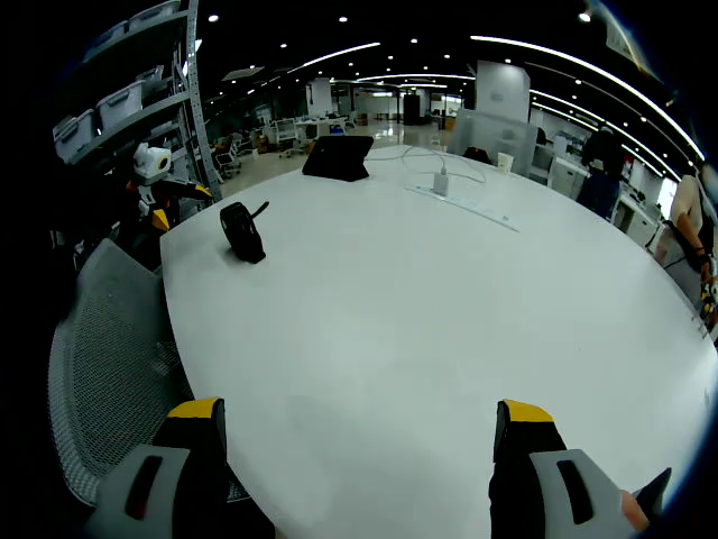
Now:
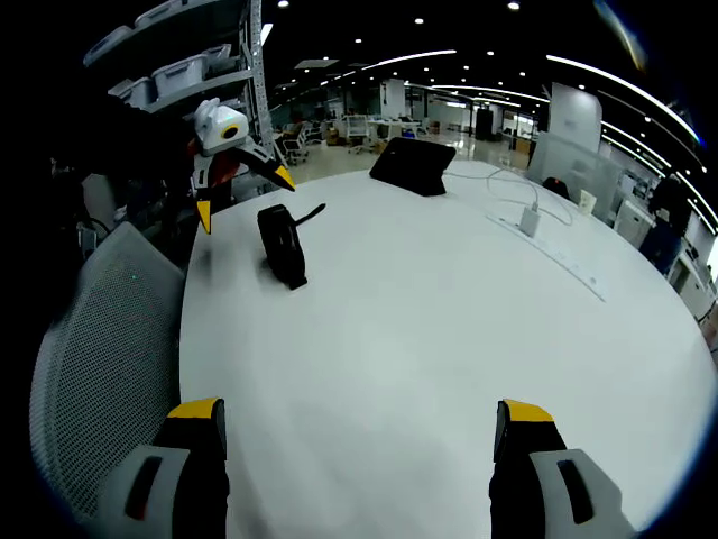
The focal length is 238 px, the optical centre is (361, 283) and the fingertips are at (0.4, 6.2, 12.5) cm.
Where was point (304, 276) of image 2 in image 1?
[263, 252]
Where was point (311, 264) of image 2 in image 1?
[265, 246]
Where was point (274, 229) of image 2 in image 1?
[236, 220]
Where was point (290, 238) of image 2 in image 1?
[248, 225]
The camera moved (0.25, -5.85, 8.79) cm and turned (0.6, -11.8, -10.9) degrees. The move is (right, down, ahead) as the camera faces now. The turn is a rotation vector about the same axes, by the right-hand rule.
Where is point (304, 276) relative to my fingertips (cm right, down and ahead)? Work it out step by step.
Same point in image 1: (263, 252)
Lens distortion: too large to triangulate
Estimated depth ≈ 29.9 cm
Right of the camera = (x − centre x) × depth / focal length = (304 − 361) × 29.9 / 238 = -7.2 cm
Down from the camera = (y − centre y) × depth / focal length = (276 − 283) × 29.9 / 238 = -0.9 cm
From the fingertips = (right, down, depth) − fingertips = (-7.2, -0.9, 29.9) − (0.4, 6.2, 12.5) = (-7.6, -7.1, 17.4) cm
Between the fingers? no
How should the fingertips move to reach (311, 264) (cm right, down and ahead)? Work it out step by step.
Same point in image 1: (265, 246)
Lens distortion: too large to triangulate
Estimated depth ≈ 32.6 cm
Right of the camera ≈ -7.0 cm
Down from the camera ≈ -2.7 cm
From the fingertips = (right, down, depth) − fingertips = (-7.0, -2.7, 32.6) − (0.4, 6.2, 12.5) = (-7.4, -8.9, 20.1) cm
Between the fingers? no
